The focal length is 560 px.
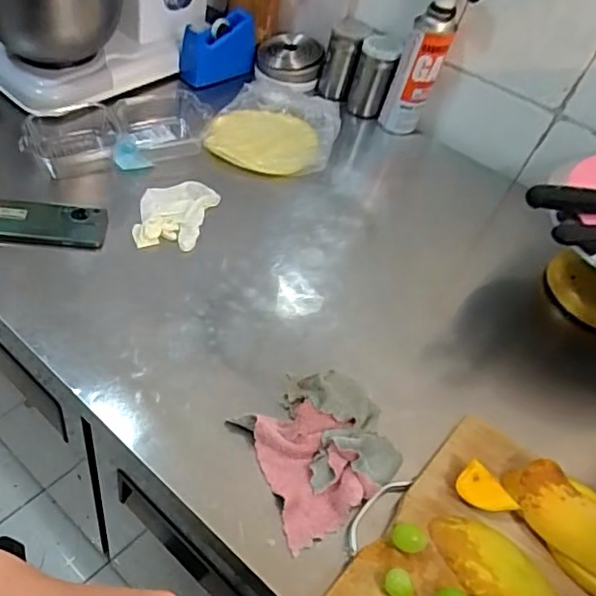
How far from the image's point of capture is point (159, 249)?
0.79 meters

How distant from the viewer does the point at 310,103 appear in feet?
3.48

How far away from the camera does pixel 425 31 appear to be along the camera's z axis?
100.9 centimetres

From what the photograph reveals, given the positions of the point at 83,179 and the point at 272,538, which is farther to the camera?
the point at 83,179

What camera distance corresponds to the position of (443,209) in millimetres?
1118

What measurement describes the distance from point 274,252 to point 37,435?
87.0 centimetres

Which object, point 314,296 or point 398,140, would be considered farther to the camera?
point 398,140

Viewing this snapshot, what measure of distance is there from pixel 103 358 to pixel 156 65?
630mm

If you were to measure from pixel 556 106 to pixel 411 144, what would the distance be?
0.21 metres

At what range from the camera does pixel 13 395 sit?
1324mm

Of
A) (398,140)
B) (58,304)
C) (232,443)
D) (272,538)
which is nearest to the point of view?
(272,538)

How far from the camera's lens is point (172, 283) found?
0.74 meters

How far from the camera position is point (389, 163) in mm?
1122

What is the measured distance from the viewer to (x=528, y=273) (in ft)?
3.21

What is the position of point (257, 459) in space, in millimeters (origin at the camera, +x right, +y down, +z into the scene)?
(-44, 173, 585)

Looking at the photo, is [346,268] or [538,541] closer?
[538,541]

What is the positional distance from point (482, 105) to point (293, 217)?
0.36 m

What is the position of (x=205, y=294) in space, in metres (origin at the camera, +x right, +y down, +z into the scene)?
(-0.125, -0.002, 0.738)

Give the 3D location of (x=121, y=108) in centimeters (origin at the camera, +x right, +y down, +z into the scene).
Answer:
(-30.0, -30.5, 96.2)

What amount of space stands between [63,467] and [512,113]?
1.15 metres

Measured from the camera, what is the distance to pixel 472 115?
3.447 ft

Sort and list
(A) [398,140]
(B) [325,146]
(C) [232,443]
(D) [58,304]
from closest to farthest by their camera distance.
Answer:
(C) [232,443], (D) [58,304], (B) [325,146], (A) [398,140]

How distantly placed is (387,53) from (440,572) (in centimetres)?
81.4
